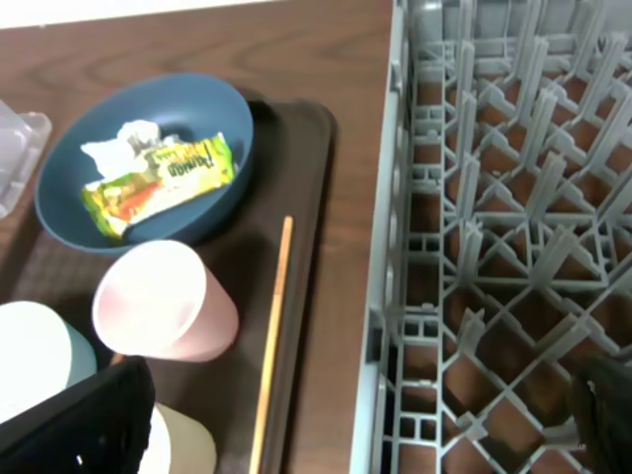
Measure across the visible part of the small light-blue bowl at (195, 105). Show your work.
True size ≈ 19.4 cm
Opposite edges: (37, 181), (250, 148)
Size in the image = √((250 − 37)² + (181 − 148)²) = 216 px
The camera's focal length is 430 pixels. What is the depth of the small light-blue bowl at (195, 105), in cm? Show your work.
Depth = focal length × true size / size in the image = 430 × 19.4 / 216 = 38.6 cm
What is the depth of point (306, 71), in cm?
47.0
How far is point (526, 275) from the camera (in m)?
0.317
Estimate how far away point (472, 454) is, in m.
0.279
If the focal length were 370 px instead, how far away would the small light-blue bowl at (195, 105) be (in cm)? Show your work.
Depth = focal length × true size / size in the image = 370 × 19.4 / 216 = 33.2 cm
